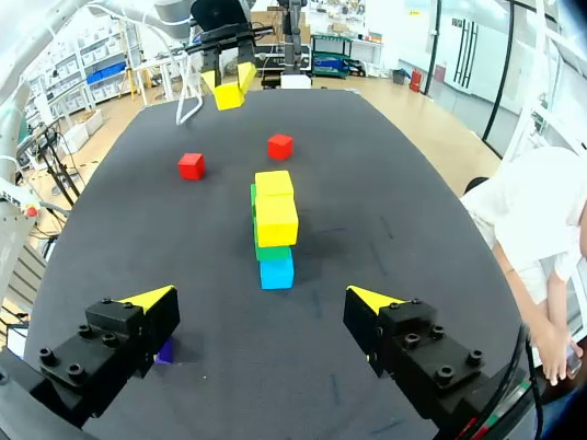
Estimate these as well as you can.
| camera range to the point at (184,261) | 23.5 cm |
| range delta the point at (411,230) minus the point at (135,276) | 6.9 cm |
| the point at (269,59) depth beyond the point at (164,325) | 280.6 cm |
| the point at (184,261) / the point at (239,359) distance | 12.4 cm |
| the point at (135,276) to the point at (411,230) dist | 34.7 cm |
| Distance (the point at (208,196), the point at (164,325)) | 24.4 cm |
